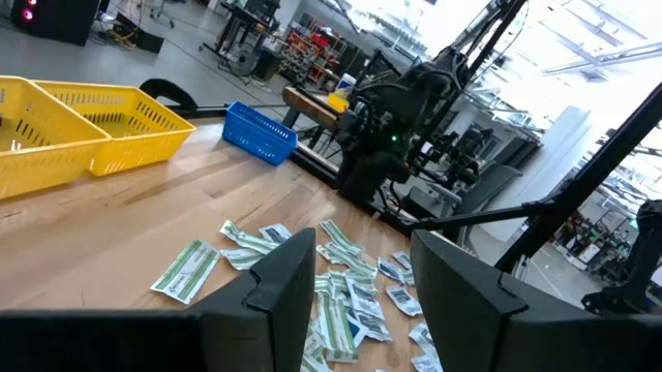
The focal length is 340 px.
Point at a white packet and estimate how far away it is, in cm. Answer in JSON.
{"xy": [403, 300], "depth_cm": 49.5}
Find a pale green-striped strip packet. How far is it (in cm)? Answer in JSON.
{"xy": [180, 282], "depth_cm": 30.2}
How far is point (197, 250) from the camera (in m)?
0.35
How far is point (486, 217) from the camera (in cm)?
72.0
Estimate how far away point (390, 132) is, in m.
0.56
